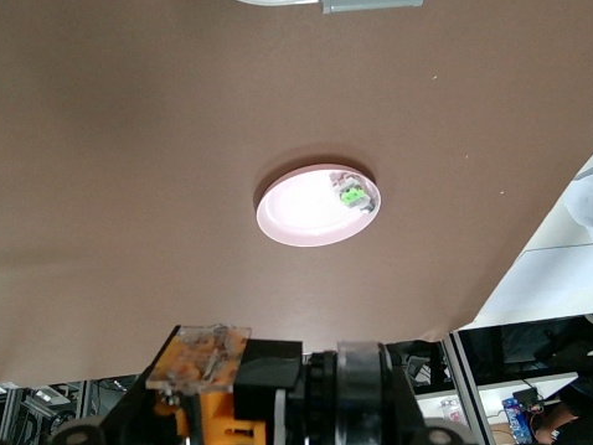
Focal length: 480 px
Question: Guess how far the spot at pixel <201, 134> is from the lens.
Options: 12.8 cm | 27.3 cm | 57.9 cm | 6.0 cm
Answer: 57.9 cm

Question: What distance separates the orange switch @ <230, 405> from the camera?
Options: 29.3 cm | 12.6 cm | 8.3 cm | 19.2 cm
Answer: 12.6 cm

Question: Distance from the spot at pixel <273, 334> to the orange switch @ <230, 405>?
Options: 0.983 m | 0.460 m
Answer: 0.983 m

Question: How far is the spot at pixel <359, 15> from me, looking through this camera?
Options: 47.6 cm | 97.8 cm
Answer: 47.6 cm

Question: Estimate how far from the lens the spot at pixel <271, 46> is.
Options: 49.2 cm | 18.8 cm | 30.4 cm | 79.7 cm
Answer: 49.2 cm

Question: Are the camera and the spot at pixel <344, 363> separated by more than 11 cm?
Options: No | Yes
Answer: Yes

